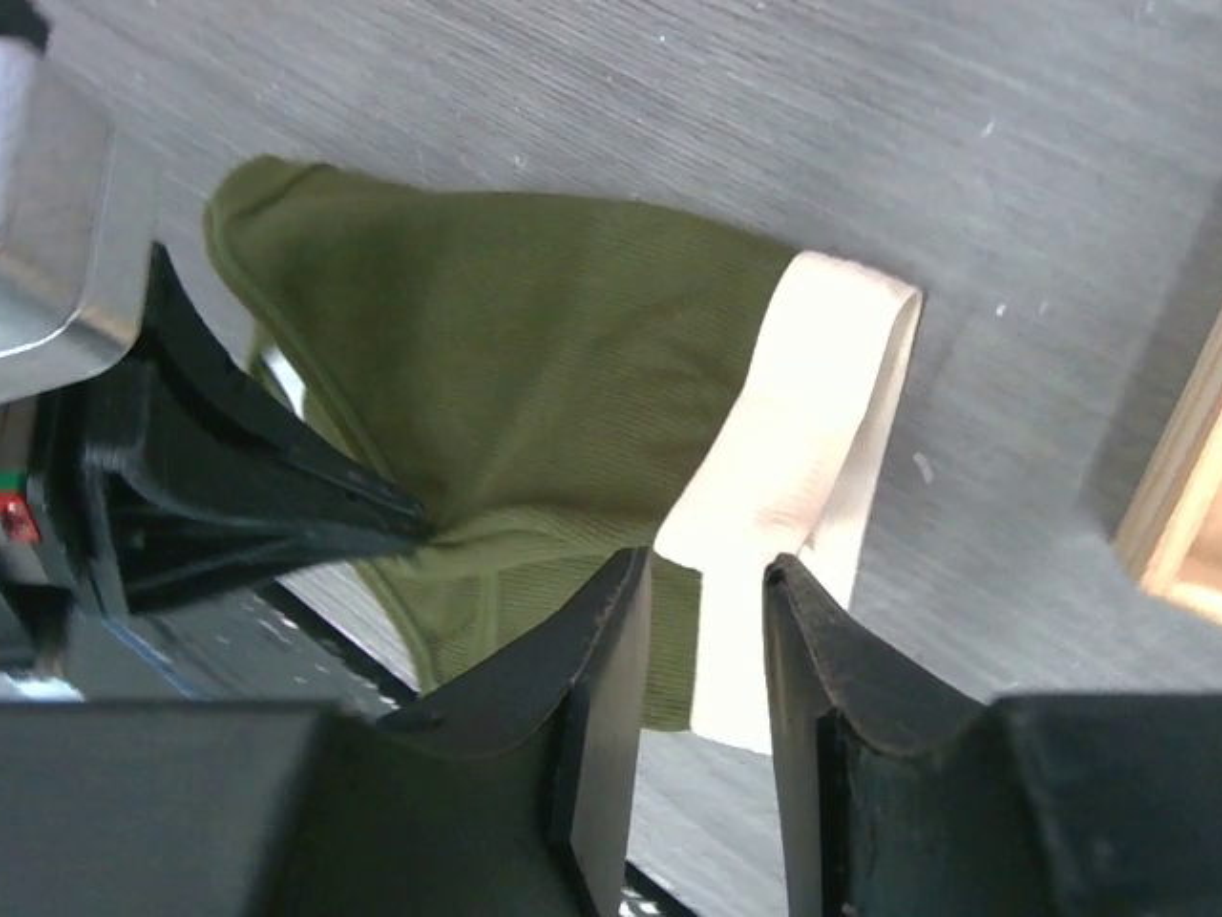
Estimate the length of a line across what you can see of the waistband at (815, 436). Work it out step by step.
True size ≈ 14.6 cm
Endpoints: (693, 692), (891, 279)
Size in the image = √((891 − 693)² + (692 − 279)²) = 458 px
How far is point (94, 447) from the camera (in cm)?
15.0
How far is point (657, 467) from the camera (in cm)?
25.3
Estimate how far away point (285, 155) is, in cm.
31.4
